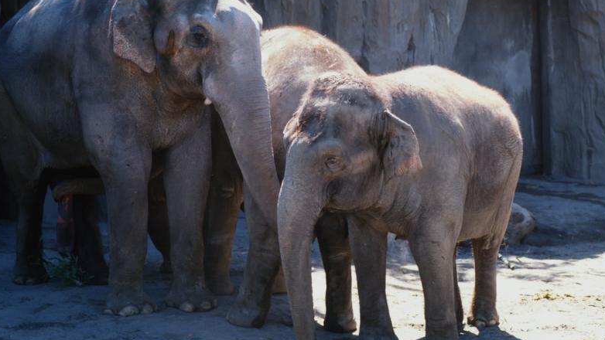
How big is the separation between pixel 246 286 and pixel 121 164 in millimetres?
1087

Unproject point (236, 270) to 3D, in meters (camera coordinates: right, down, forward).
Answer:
(-0.46, 0.70, 14.15)

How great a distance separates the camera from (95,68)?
1142cm

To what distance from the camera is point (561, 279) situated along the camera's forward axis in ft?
46.1

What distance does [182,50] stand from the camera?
1083cm

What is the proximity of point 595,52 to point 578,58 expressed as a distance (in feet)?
1.55

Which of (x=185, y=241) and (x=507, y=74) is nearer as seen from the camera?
(x=185, y=241)

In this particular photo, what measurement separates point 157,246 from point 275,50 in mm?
2956

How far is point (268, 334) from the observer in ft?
34.0

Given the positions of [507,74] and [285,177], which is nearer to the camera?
[285,177]

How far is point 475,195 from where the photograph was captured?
1039 centimetres

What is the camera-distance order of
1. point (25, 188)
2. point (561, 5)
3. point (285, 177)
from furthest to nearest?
point (561, 5) → point (25, 188) → point (285, 177)

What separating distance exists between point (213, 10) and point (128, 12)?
537 millimetres

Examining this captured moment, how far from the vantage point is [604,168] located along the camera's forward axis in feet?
75.0

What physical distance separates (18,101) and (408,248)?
4.15m

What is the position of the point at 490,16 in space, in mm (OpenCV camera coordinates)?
(2242, -1836, 24153)

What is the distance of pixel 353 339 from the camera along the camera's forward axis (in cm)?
1040

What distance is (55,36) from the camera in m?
12.1

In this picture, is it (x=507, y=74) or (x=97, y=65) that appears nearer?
(x=97, y=65)

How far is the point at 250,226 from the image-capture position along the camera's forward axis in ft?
35.2

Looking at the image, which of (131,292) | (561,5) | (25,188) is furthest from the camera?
(561,5)

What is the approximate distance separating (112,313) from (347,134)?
8.85 feet

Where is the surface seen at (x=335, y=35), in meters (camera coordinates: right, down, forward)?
(0.32, -1.32, 19.86)
